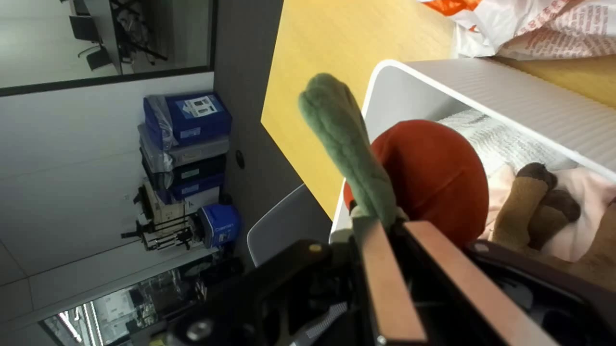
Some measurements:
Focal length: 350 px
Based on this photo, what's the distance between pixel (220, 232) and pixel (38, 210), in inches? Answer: 76.6 in
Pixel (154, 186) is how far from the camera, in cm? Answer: 395.0 cm
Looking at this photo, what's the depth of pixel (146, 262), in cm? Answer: 499.6 cm
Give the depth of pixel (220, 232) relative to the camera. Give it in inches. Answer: 165.9 in
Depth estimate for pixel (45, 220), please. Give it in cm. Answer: 398.5 cm
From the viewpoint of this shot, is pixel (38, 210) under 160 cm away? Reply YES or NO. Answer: NO
